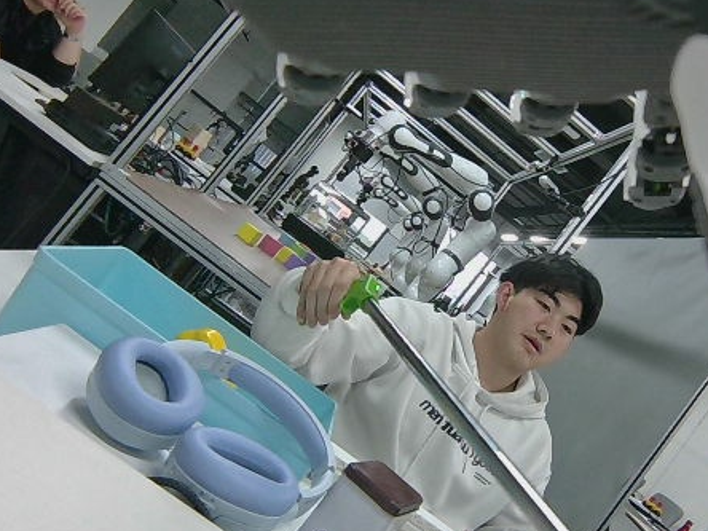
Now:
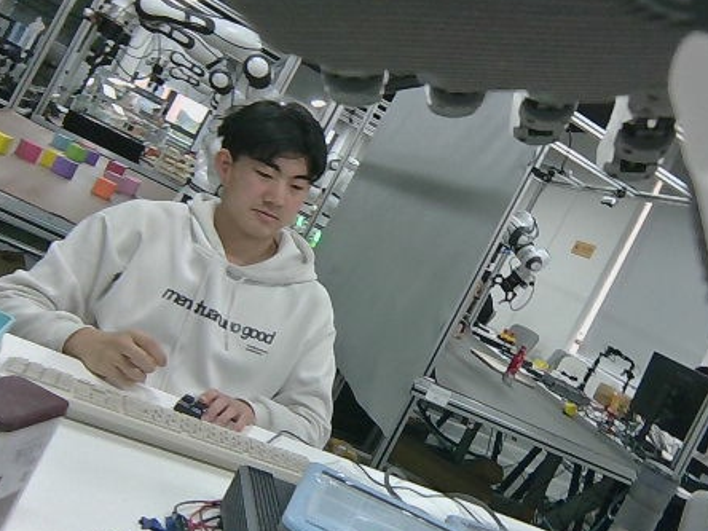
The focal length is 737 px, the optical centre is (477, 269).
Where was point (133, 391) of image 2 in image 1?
hidden
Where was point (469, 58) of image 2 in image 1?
on the gripper
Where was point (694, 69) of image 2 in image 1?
on the gripper
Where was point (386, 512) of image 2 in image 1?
out of view
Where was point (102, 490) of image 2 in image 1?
out of view
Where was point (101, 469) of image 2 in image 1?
out of view
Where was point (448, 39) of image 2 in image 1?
on the gripper
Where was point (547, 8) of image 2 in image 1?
on the gripper
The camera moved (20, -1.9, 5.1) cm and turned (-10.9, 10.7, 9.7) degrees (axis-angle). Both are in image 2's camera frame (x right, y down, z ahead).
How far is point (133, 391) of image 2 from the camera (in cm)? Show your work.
In image 1: hidden, so can't triangulate
Depth by eye ≈ 110.3 cm
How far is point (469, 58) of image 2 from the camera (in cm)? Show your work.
In image 1: it moves with the camera, so can't triangulate
Depth by eye ≈ 10.1 cm
